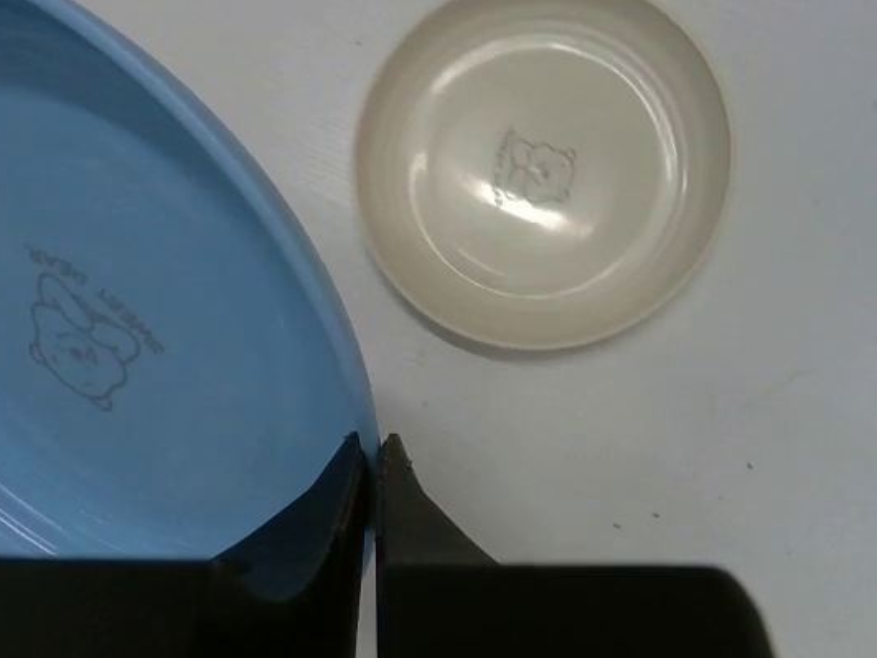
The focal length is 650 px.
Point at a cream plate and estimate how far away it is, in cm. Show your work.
Location: (543, 155)
Opposite edges: (355, 163), (729, 163)
Span in the image = 729 - 355 = 374 px
Real span ≈ 20.6 cm
Depth = focal length × real span / span in the image = 650 × 20.6 / 374 = 35.8 cm
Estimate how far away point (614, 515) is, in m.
0.363
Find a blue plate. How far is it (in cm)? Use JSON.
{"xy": [75, 337], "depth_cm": 18.1}
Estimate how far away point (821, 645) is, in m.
0.351
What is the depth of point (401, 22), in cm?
36.9
